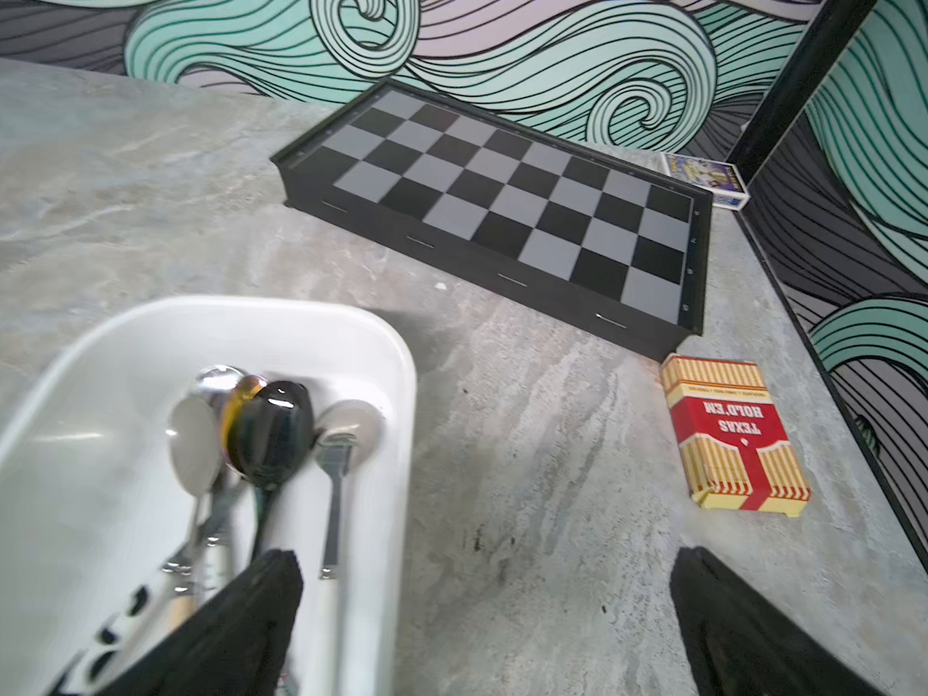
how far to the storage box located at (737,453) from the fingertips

roughly 22.5 cm

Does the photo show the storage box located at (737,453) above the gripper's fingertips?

yes

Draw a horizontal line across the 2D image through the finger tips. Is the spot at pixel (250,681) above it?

no

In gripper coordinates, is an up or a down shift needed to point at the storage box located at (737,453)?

down

